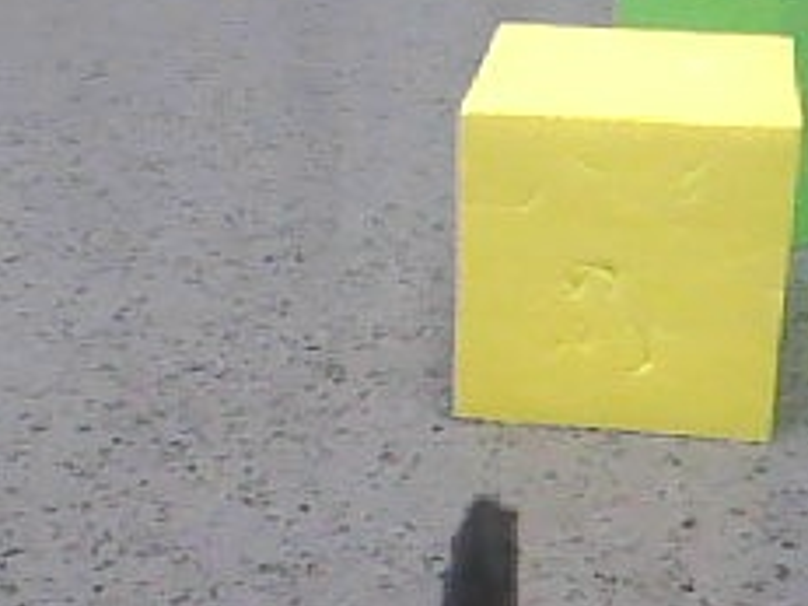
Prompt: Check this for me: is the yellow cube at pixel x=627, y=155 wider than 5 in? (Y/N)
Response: N

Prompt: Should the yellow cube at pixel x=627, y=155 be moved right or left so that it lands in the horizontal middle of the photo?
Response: left

